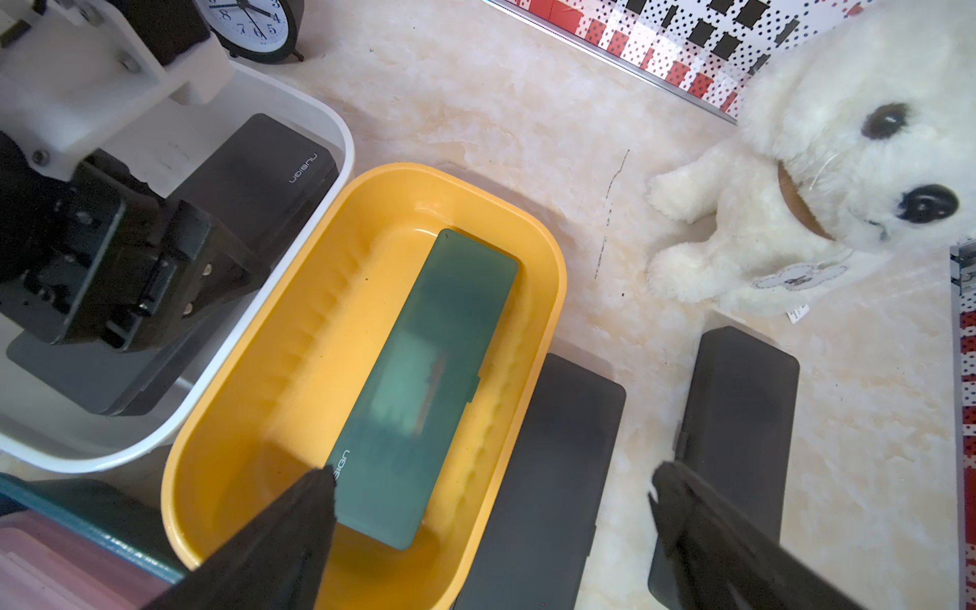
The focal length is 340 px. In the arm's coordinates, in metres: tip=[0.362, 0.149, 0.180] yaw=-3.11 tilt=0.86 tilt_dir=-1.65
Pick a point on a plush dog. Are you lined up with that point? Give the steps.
Plush dog: pixel (819, 184)
Spot straight below the gripper: (464, 468)
Error right in the picture ≈ 0.178 m
Error up in the picture ≈ 0.135 m
Picture right, in the arm's axes = (cos(yaw), sin(yaw)) = (cos(-3.11), sin(-3.11)) = (-1.000, -0.032)
Picture up, in the arm's axes = (-sin(yaw), cos(yaw)) = (0.032, -1.000)
Move = error right × picture right + error up × picture up = 0.178 × (-1.000, -0.032) + 0.135 × (0.032, -1.000) = (-0.174, -0.141) m
New position = tip + move = (0.362, 0.149) + (-0.174, -0.141) = (0.188, 0.008) m
Distance to move = √((-0.174)² + (-0.141)²) = 0.224 m
Lined up (within 0.02 m)? 0.224 ≥ 0.02, so no
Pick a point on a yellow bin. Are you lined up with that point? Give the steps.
Yellow bin: pixel (274, 380)
Spot straight below the gripper: (464, 468)
Error right in the picture ≈ -0.129 m
Error up in the picture ≈ 0.050 m
Picture right, in the arm's axes = (cos(yaw), sin(yaw)) = (cos(-3.11), sin(-3.11)) = (-1.000, -0.032)
Picture up, in the arm's axes = (-sin(yaw), cos(yaw)) = (0.032, -1.000)
Move = error right × picture right + error up × picture up = -0.129 × (-1.000, -0.032) + 0.050 × (0.032, -1.000) = (0.131, -0.046) m
New position = tip + move = (0.362, 0.149) + (0.131, -0.046) = (0.493, 0.103) m
Distance to move = √(0.131² + (-0.046)²) = 0.139 m
Lined up (within 0.02 m)? 0.139 ≥ 0.02, so no
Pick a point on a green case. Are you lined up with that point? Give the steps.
Green case: pixel (433, 380)
Spot straight below the gripper: (464, 468)
Error right in the picture ≈ -0.024 m
Error up in the picture ≈ 0.053 m
Picture right, in the arm's axes = (cos(yaw), sin(yaw)) = (cos(-3.11), sin(-3.11)) = (-1.000, -0.032)
Picture up, in the arm's axes = (-sin(yaw), cos(yaw)) = (0.032, -1.000)
Move = error right × picture right + error up × picture up = -0.024 × (-1.000, -0.032) + 0.053 × (0.032, -1.000) = (0.026, -0.052) m
New position = tip + move = (0.362, 0.149) + (0.026, -0.052) = (0.388, 0.097) m
Distance to move = √(0.026² + (-0.052)²) = 0.058 m
Lined up (within 0.02 m)? 0.058 ≥ 0.02, so no
